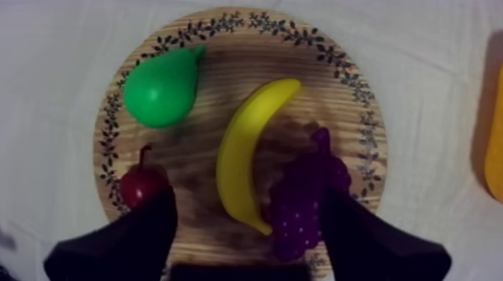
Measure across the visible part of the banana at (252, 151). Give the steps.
True span ≈ 12.7 cm
Endpoints: (239, 220), (266, 84)
Span in pixels = √((266 − 239)² + (220 − 84)²) = 139 px
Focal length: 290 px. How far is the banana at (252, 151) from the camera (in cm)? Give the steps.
Distance from the camera = focal length × true span ÷ span in pixels = 290 × 12.7 ÷ 139 = 26.5 cm
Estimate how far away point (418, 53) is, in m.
0.276
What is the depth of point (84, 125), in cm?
29.0
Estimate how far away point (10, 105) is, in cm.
29.3
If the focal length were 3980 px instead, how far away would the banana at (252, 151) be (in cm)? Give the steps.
Distance from the camera = focal length × true span ÷ span in pixels = 3980 × 12.7 ÷ 139 = 363.6 cm
